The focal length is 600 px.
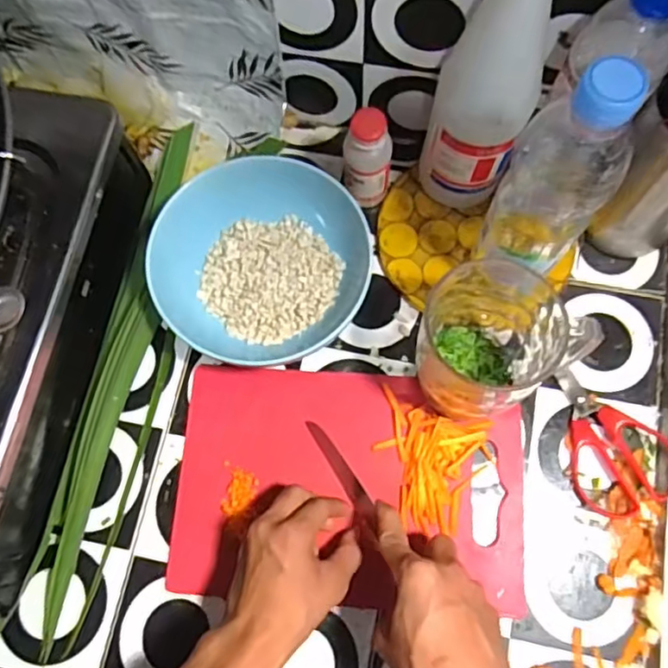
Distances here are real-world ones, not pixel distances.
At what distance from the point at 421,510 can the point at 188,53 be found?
42.9cm

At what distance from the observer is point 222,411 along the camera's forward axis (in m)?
0.506

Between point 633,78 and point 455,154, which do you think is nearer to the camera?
point 633,78

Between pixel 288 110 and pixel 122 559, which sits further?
pixel 288 110

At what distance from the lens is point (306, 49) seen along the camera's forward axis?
0.492 m

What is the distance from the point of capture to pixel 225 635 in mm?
383

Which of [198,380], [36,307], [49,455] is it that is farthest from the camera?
[198,380]

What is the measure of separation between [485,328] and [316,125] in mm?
251

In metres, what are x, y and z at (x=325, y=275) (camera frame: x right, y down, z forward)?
(-0.007, -0.049, 0.511)

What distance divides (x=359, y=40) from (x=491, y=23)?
0.450 feet

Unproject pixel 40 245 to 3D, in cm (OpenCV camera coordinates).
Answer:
(-20.9, -6.3, 42.9)

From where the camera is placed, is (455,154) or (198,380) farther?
(198,380)

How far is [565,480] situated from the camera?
0.485 m

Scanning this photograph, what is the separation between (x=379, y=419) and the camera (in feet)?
1.631

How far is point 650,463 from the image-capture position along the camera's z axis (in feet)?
1.585

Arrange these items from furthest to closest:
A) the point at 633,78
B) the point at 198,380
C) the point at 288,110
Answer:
1. the point at 288,110
2. the point at 198,380
3. the point at 633,78

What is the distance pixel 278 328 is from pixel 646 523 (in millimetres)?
327

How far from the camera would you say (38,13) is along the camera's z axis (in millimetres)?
509

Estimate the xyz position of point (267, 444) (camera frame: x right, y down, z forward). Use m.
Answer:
(-0.055, 0.091, 0.496)

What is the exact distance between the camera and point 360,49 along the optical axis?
0.478m

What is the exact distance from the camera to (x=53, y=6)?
0.498 meters

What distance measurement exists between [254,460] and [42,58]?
42.4cm

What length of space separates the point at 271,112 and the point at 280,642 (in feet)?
1.440
